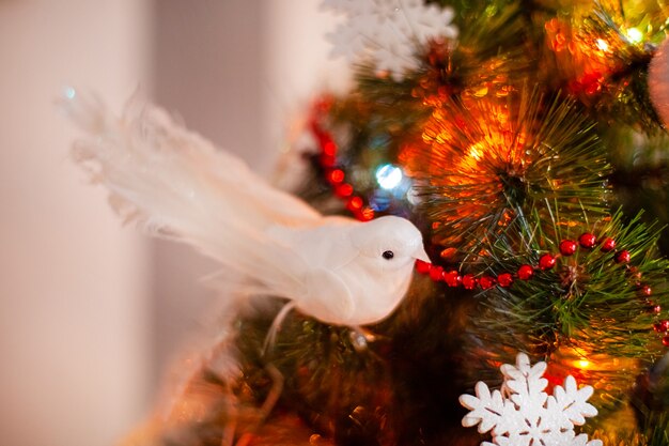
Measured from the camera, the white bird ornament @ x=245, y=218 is 36.3cm away.
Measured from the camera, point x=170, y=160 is 36.4cm away.
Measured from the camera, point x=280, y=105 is 49.0cm away.
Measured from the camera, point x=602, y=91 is 37.0cm away.
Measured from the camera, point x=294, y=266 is 35.7cm away.
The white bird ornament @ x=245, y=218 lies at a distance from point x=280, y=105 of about 14.1cm.
